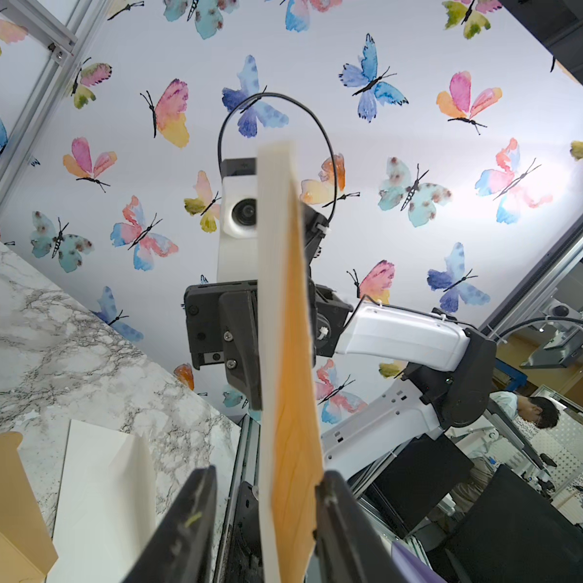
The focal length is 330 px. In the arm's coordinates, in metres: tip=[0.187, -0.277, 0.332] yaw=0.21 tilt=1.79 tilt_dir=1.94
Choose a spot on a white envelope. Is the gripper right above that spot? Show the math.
White envelope: at (104, 525)
Spot straight below the gripper: (263, 482)
Error right in the picture ~ -0.001 m
Error up in the picture ~ 0.253 m (measured parallel to the ground, though from here the point appears below the landing spot)
Picture right, in the arm's axes = (cos(yaw), sin(yaw)) = (cos(0.21), sin(0.21)) = (0.978, 0.208)
Picture up, in the arm's axes = (-sin(yaw), cos(yaw)) = (-0.208, 0.978)
Move = error right * picture right + error up * picture up = -0.001 * (0.978, 0.208) + 0.253 * (-0.208, 0.978) = (-0.054, 0.247) m
Target = tip + move = (0.187, -0.277) + (-0.054, 0.247) = (0.133, -0.030) m
Distance to move = sqrt((-0.054)**2 + 0.247**2) = 0.253 m
Lined up (within 0.02 m)? 0.253 >= 0.02, so no
